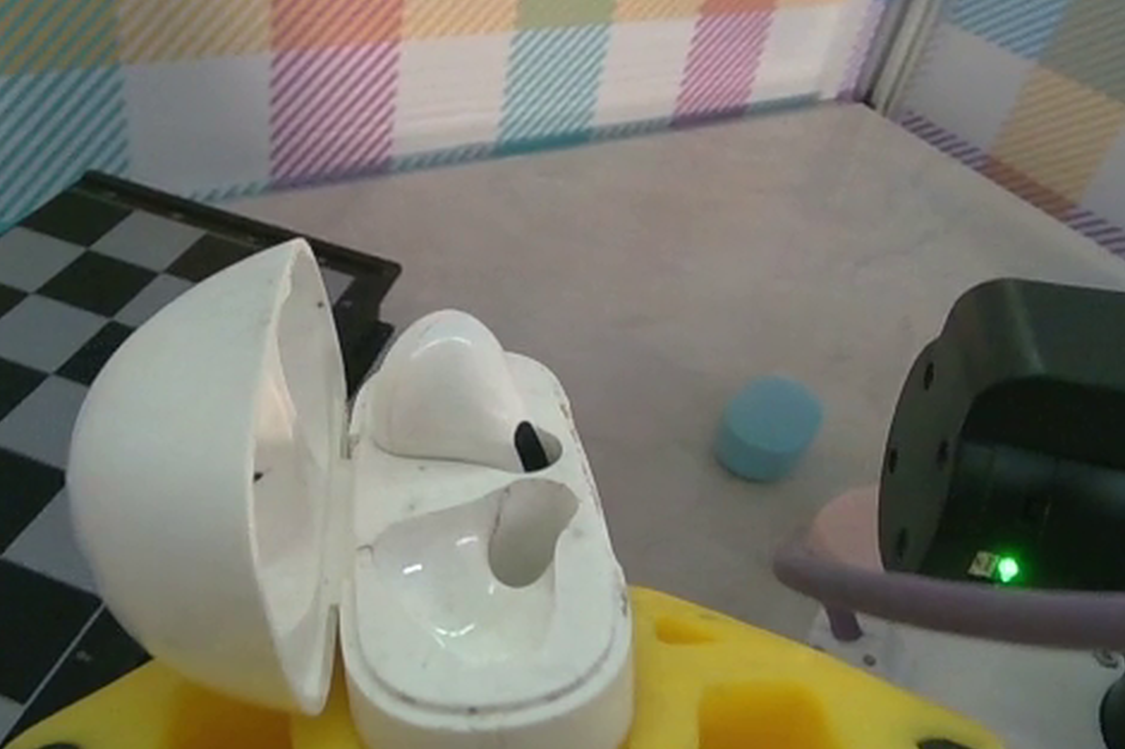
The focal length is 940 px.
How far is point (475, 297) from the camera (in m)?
0.531
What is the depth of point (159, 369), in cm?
6.5
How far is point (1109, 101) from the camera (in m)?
0.751
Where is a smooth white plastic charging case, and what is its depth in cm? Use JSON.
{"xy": [250, 518], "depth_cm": 5.5}
